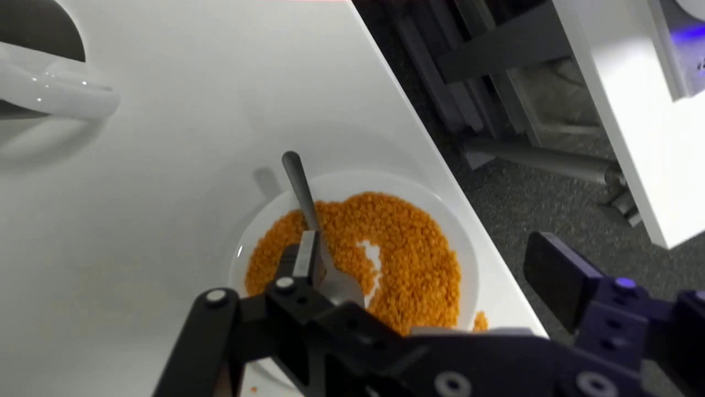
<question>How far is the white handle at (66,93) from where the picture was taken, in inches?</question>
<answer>7.9 in</answer>
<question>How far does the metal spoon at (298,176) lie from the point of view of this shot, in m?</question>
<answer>0.273 m</answer>
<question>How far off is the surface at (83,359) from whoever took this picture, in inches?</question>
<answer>12.3 in</answer>
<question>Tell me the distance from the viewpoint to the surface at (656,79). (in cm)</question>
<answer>46.6 cm</answer>
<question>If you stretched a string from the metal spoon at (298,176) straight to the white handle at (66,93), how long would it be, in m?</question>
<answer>0.135 m</answer>
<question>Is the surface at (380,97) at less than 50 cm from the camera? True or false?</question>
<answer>True</answer>
